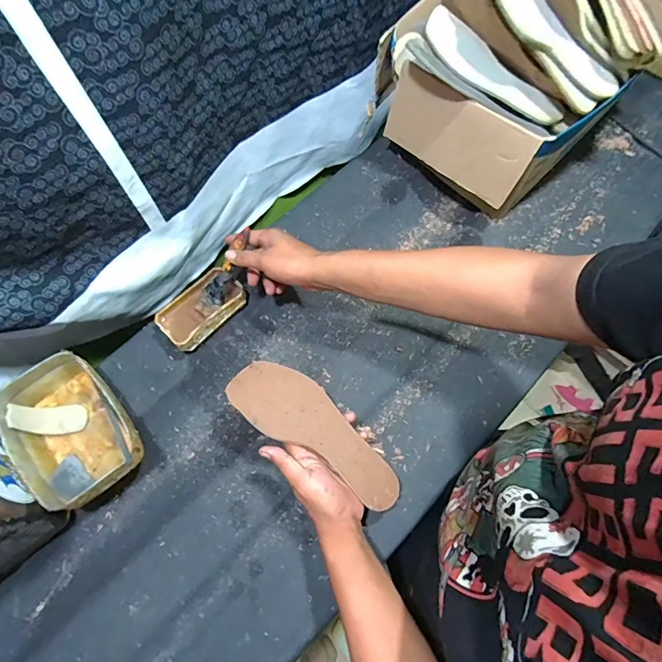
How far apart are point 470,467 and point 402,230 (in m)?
0.43

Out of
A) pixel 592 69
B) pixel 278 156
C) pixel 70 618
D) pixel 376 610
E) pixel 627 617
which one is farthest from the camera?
pixel 278 156

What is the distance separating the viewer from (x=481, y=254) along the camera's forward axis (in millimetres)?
454

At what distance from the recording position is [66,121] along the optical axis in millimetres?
506

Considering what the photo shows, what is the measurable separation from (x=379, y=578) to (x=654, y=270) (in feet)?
1.26

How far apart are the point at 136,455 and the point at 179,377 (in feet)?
0.41

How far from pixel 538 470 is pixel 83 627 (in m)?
0.55

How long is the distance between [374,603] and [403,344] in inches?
13.15

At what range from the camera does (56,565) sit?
1.784 ft

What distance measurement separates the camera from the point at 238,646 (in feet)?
1.64

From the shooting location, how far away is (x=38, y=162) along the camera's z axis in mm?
506

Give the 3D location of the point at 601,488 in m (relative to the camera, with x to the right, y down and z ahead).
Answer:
(0.154, 0.090, 0.248)

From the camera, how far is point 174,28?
0.54 meters

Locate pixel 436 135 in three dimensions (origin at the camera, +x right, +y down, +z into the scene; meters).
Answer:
(0.159, -0.294, 0.641)

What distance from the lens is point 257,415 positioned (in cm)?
51.0

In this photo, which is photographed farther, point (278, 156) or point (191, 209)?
point (278, 156)

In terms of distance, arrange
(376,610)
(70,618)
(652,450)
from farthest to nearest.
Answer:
(70,618)
(376,610)
(652,450)

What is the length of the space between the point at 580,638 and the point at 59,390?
621 mm

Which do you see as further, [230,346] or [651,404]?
[230,346]

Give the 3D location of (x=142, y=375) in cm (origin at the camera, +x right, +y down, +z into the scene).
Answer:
(-27.3, 6.5, 60.4)

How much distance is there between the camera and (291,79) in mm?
775

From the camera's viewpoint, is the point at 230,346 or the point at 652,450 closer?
the point at 652,450

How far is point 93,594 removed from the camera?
0.52 m
